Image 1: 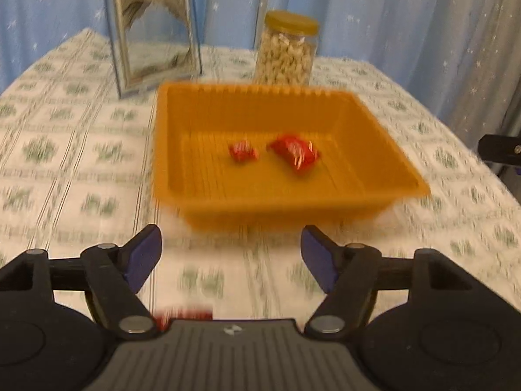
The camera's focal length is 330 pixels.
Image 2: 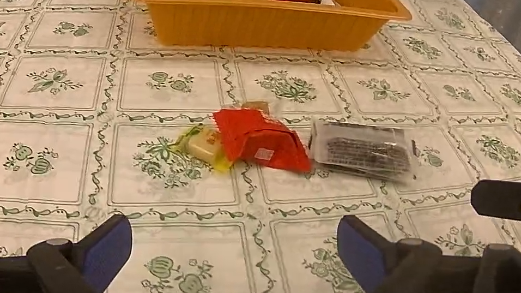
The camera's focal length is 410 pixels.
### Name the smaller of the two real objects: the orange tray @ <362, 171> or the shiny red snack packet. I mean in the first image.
the shiny red snack packet

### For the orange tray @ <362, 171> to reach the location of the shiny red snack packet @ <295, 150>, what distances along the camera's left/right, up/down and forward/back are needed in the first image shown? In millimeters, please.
91 millimetres left, then 28 millimetres up, then 10 millimetres back

